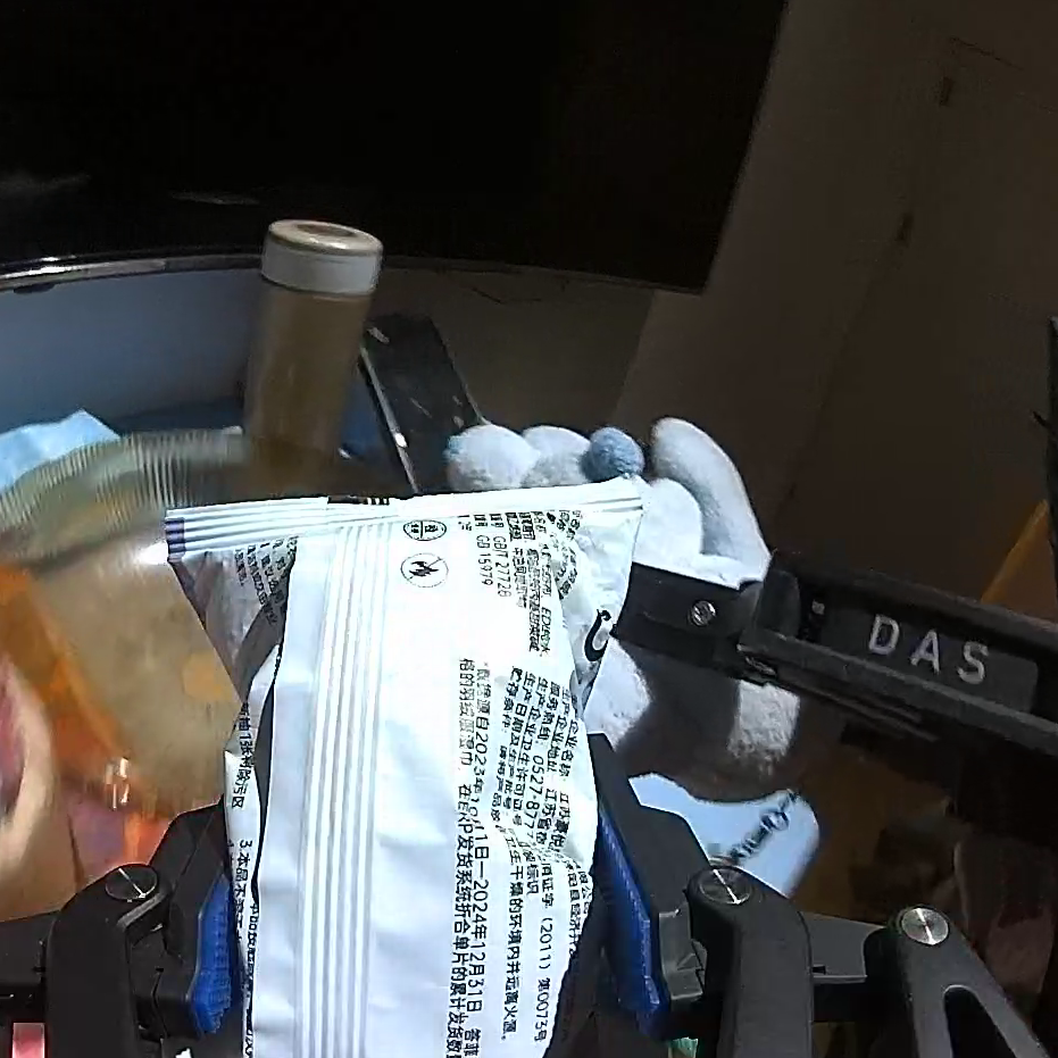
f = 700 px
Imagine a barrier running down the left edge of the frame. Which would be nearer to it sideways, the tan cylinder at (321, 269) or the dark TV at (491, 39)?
The tan cylinder.
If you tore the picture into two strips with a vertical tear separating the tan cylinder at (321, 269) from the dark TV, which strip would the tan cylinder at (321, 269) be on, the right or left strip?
Left.
